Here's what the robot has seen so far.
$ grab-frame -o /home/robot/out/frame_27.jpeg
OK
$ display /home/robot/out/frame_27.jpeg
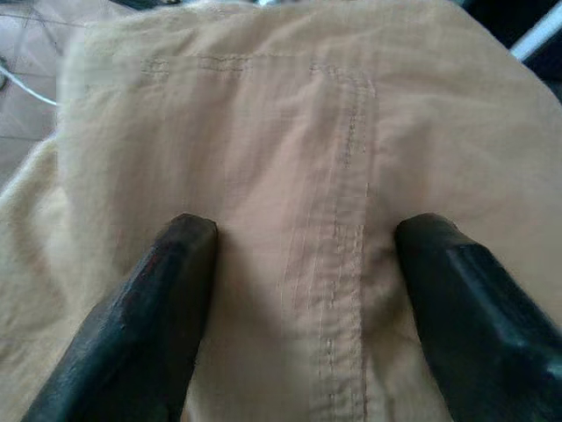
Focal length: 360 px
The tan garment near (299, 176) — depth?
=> 0.098 m
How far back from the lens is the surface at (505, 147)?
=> 0.114 m
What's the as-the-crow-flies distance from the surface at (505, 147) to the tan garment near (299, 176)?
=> 0.070 m
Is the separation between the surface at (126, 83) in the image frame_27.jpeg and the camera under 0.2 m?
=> yes
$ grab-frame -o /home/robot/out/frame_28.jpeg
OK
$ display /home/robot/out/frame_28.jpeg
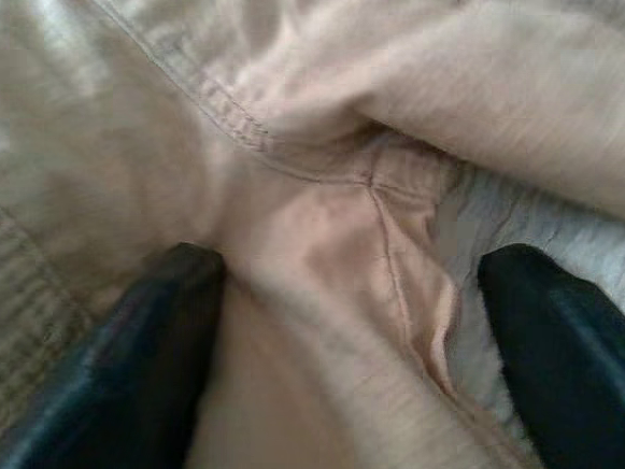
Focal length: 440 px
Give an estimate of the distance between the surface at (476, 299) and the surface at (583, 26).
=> 0.055 m
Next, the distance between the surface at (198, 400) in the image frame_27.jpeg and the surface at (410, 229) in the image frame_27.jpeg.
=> 0.065 m
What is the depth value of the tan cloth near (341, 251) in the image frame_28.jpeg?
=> 0.097 m
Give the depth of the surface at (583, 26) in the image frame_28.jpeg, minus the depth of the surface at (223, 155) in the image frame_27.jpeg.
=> -0.031 m
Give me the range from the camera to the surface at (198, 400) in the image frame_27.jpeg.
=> 0.085 m
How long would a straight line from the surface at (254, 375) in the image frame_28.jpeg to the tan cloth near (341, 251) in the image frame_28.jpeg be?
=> 0.032 m
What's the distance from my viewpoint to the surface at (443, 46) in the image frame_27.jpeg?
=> 0.126 m
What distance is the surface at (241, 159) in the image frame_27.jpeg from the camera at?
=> 0.104 m
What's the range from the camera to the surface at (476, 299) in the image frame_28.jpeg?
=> 0.094 m
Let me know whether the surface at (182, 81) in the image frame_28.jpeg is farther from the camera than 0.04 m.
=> yes
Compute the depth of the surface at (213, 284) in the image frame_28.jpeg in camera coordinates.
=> 0.087 m
